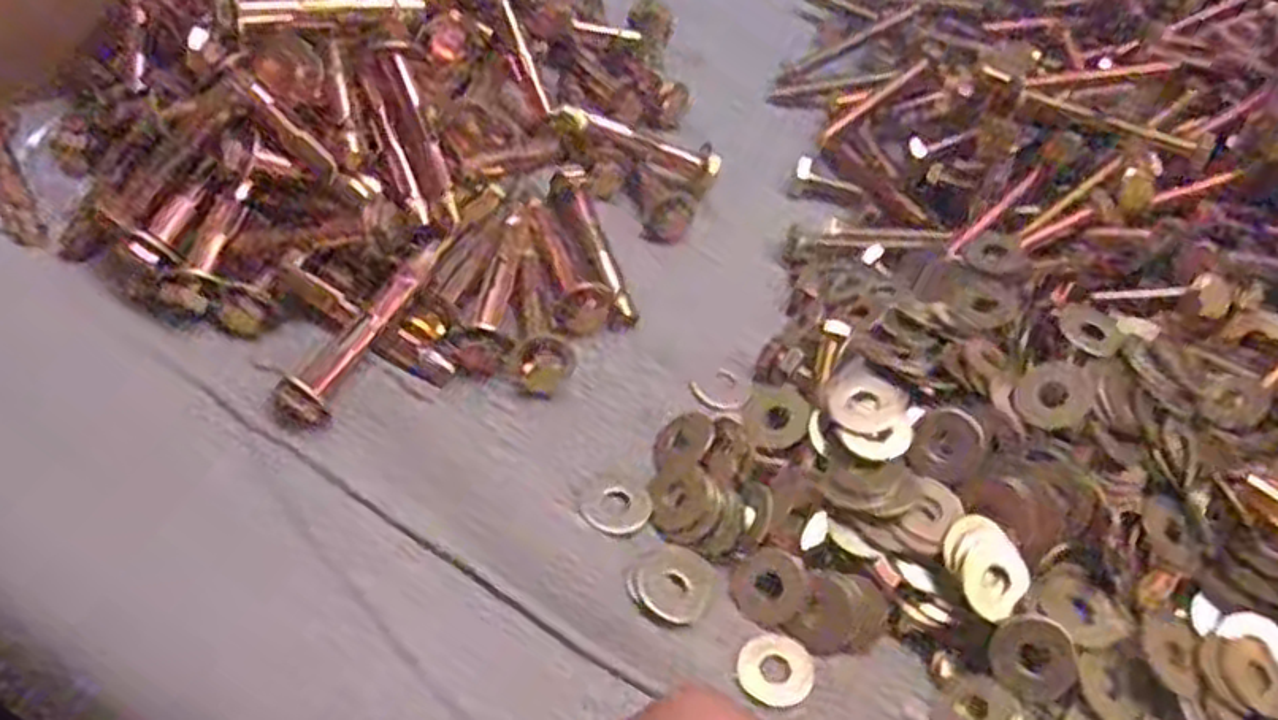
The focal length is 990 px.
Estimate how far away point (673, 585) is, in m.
0.28
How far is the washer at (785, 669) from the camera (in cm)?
26.8
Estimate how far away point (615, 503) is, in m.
0.29
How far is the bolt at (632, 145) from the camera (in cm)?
37.0
